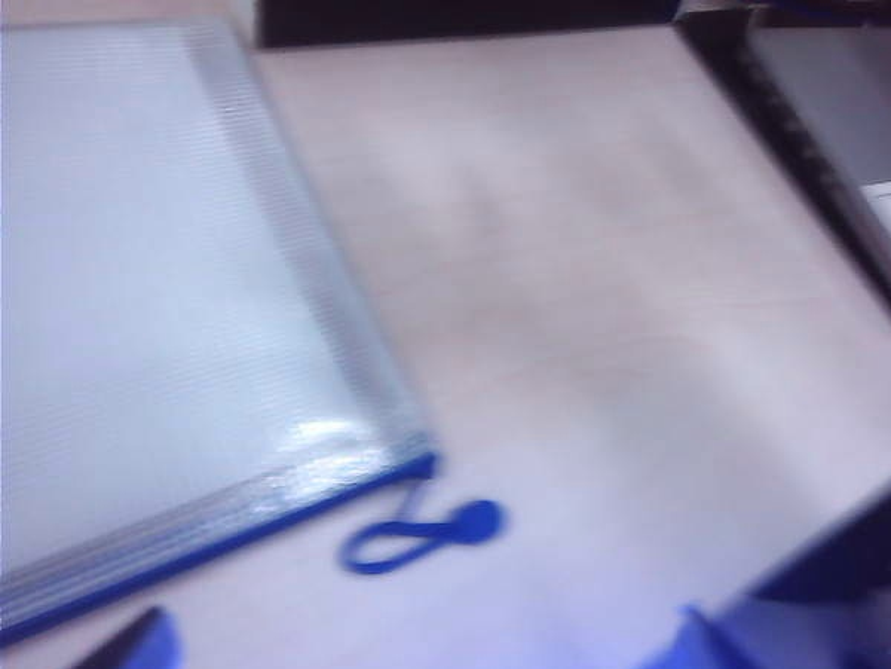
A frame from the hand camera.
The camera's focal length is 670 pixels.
In comparison to the file bag located at (150, 296), how is the books located at (876, 165) placed relative to the camera: farther or closer? Format: JSON -> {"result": "farther"}
The file bag located at (150, 296) stays put; if you carried the books located at (876, 165) there, would you move it right or left across the image? Format: JSON -> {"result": "left"}
Toward the file bag located at (150, 296) in the image: is the books located at (876, 165) moved up or down? Format: JSON -> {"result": "down"}
